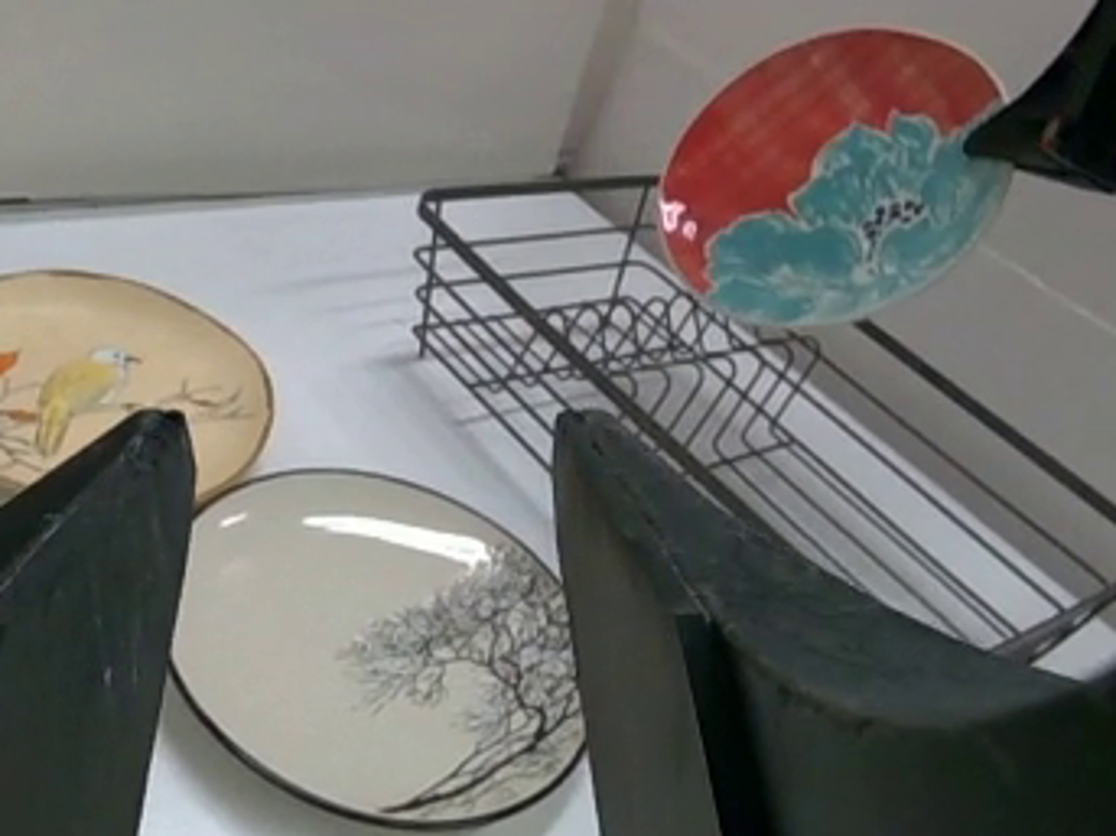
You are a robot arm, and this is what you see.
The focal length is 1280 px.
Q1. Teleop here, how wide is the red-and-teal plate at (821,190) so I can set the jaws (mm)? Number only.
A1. 208

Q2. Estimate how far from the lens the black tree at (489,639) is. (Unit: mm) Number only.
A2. 622

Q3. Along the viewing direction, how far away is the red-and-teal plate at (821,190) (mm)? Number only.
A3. 743

